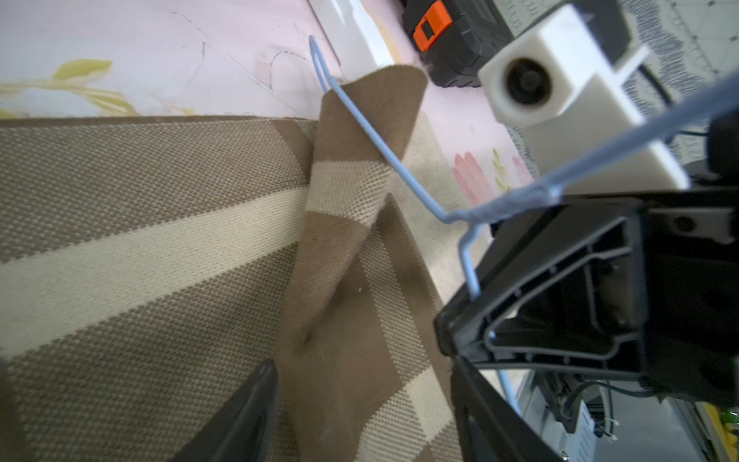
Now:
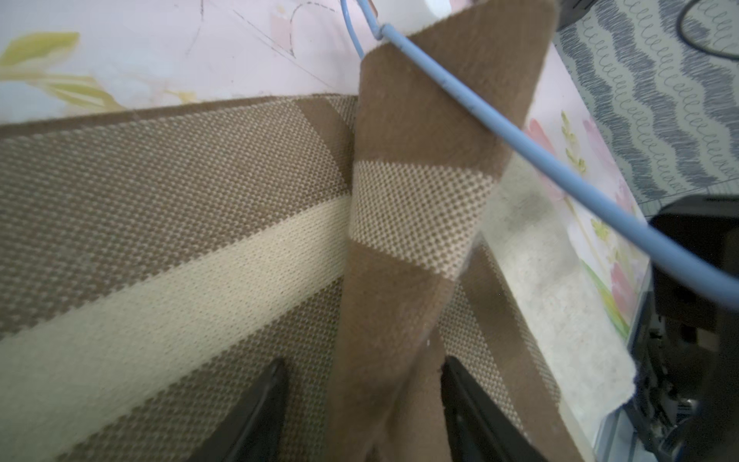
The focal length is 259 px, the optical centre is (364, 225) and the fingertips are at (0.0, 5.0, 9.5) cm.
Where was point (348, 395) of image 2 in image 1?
[297, 296]
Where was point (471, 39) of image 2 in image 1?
[380, 89]
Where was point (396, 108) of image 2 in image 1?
[337, 128]
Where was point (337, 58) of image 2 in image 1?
[307, 93]
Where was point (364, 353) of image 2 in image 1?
[309, 270]
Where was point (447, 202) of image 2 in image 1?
[364, 180]
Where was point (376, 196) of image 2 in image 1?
[324, 182]
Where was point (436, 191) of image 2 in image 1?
[358, 175]
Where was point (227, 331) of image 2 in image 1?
[214, 265]
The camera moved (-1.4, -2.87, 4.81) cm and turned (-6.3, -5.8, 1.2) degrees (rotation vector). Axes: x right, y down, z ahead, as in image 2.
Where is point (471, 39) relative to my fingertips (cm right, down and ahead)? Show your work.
Same point in image 1: (380, 89)
Lens distortion: small
With the camera's turn undone = (380, 89) rotated by (6.3, 5.8, -1.2) degrees = (405, 48)
Parallax in x = 405 - 471 = -66 px
Pixels from centre = 405 - 364 = 41 px
Depth = (focal length · move right - pixels from centre · move ahead) / parallax = (259 · (-1.4) - 41 · 4.81) / (-66) = (-362.6 - 197.21) / (-66) = -559.81 / (-66) = 8.5 cm
Right of the camera ≈ 3.5 cm
Down from the camera ≈ -5.7 cm
From the fingertips = (right, down, depth) - fingertips = (3.5, -5.7, 8.5) - (0.0, 5.0, 9.5) = (3.5, -10.7, -1.0) cm
Is that point where the fingertips would close? no
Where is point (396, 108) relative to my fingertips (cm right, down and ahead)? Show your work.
Same point in image 1: (337, 128)
Lens distortion: small
With the camera's turn undone = (337, 128) rotated by (6.3, 5.8, -1.2) degrees = (360, 95)
Parallax in x = 360 - 396 = -36 px
Pixels from centre = 360 - 364 = -4 px
Depth = (focal length · move right - pixels from centre · move ahead) / parallax = (259 · (-1.4) - (-4) · 4.81) / (-36) = (-362.6 - (-19.24)) / (-36) = -343.36 / (-36) = 9.5 cm
Right of the camera ≈ 1.2 cm
Down from the camera ≈ -4.0 cm
From the fingertips = (right, down, depth) - fingertips = (1.2, -4.0, 9.5) - (0.0, 5.0, 9.5) = (1.2, -9.0, 0.0) cm
Is that point where the fingertips would close? no
